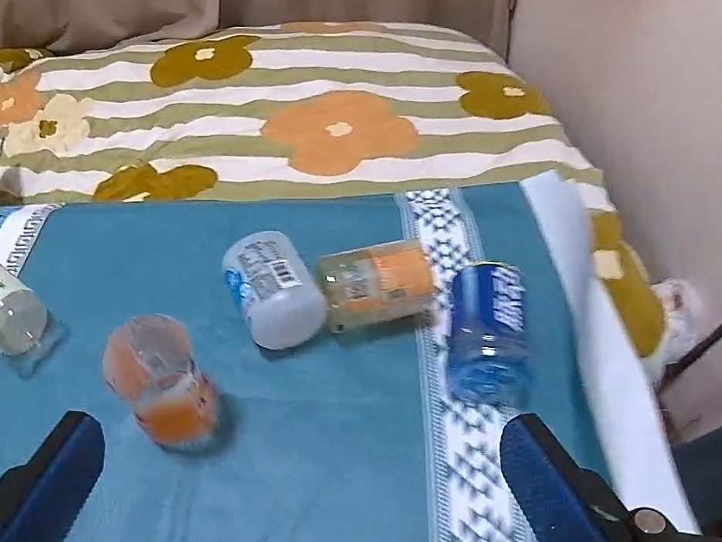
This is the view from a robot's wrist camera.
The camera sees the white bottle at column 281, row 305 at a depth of 32.7 centimetres.
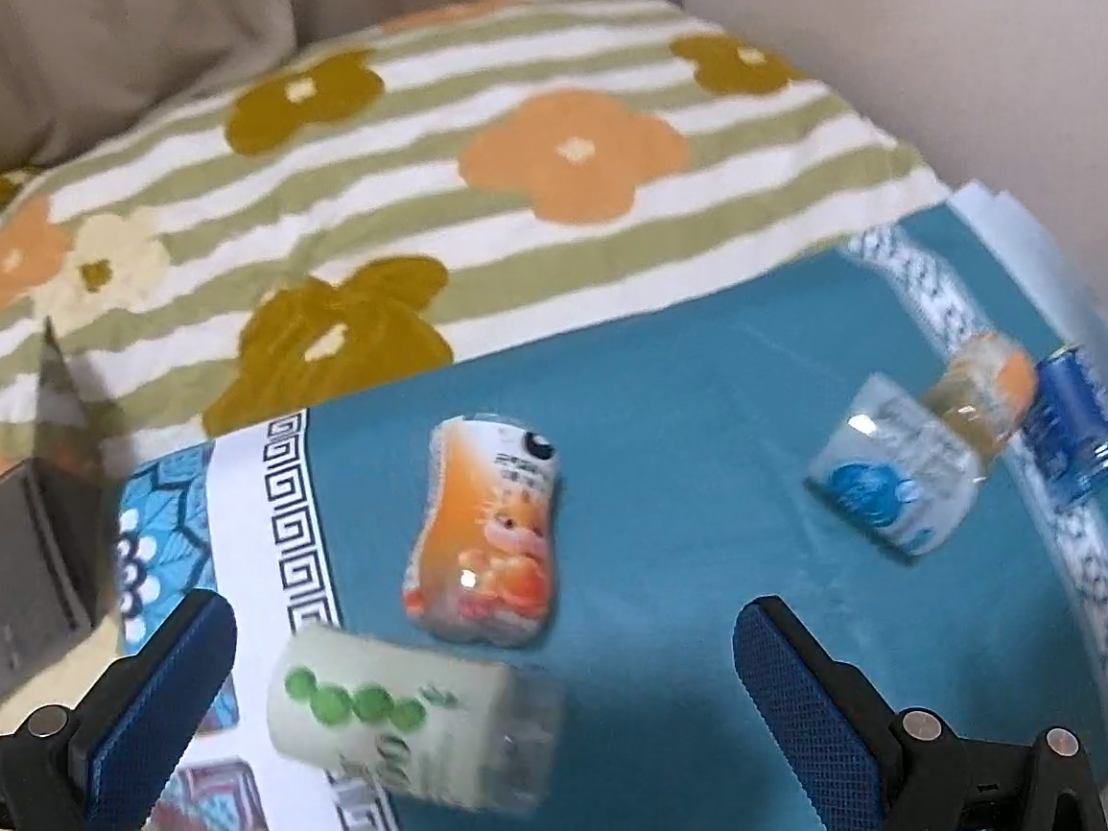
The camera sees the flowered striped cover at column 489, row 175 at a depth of 68.0 centimetres.
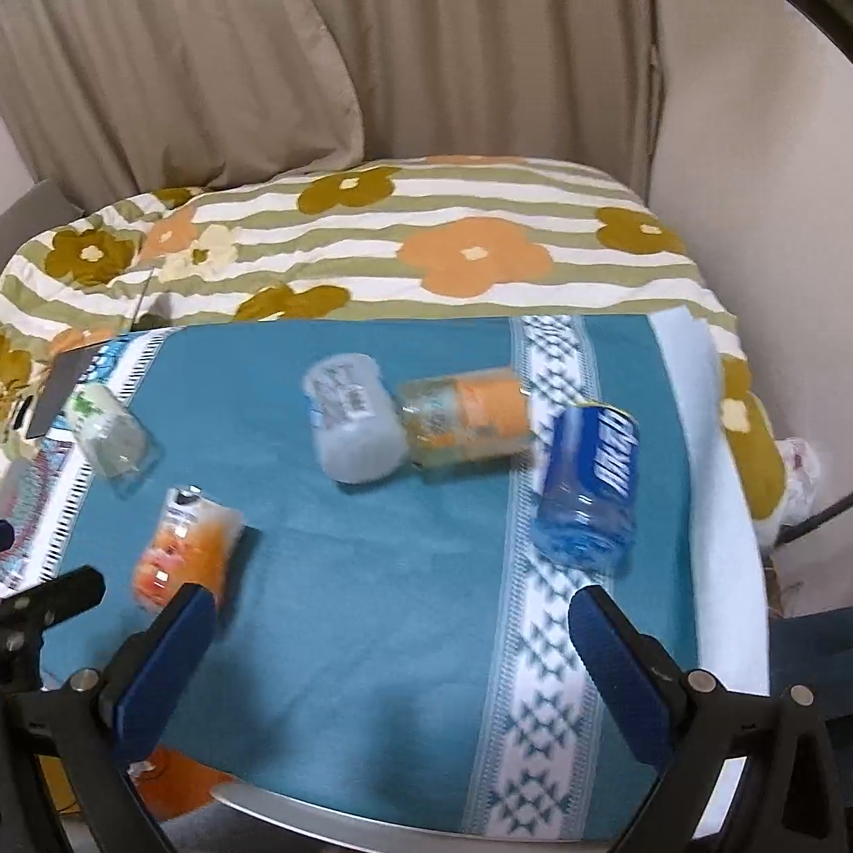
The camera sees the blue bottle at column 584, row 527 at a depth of 21.0 centimetres.
